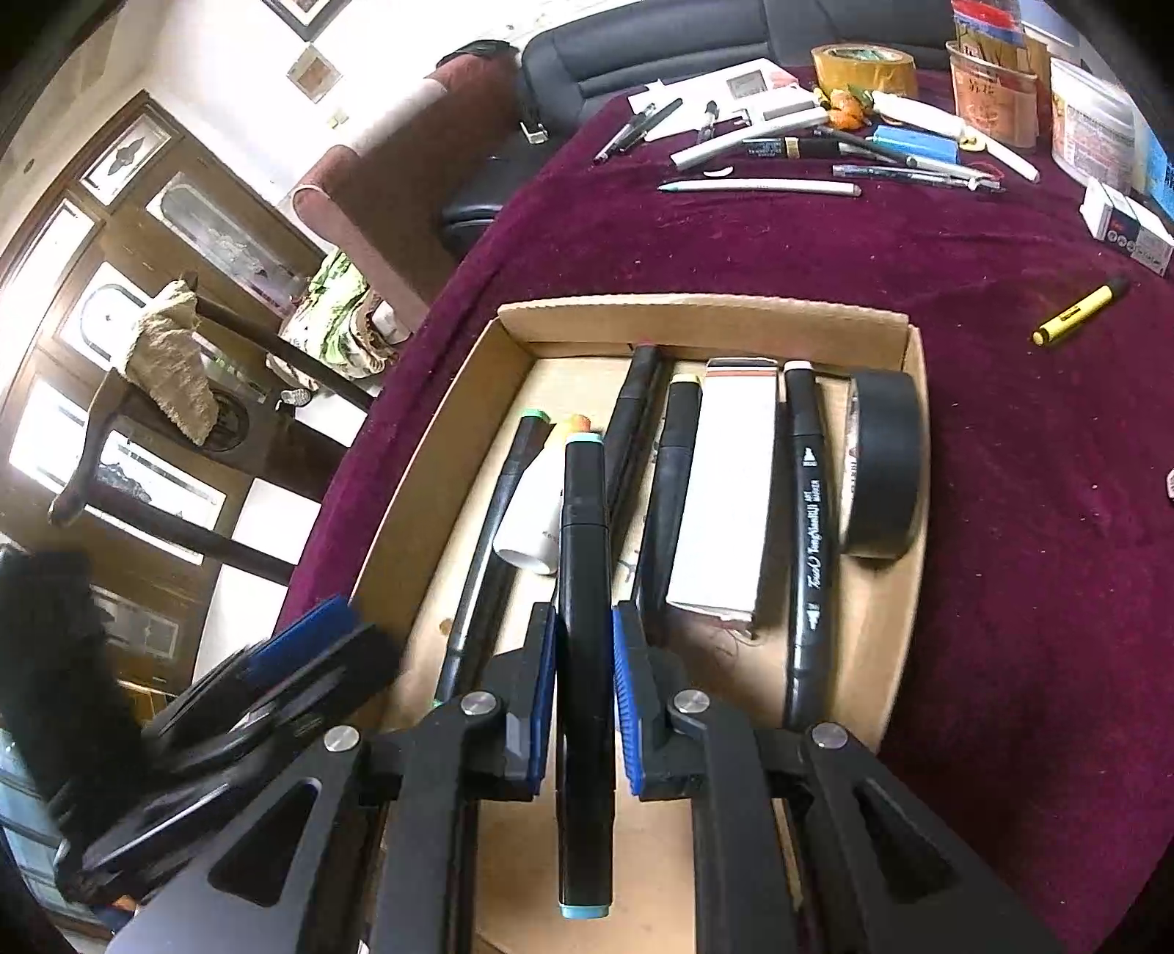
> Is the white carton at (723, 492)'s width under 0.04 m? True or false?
True
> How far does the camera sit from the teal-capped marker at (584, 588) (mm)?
~120 mm
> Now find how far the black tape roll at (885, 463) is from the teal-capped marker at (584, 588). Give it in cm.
~8.6 cm
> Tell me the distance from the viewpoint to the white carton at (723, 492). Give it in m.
~0.138 m
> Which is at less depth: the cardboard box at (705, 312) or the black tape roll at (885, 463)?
The black tape roll
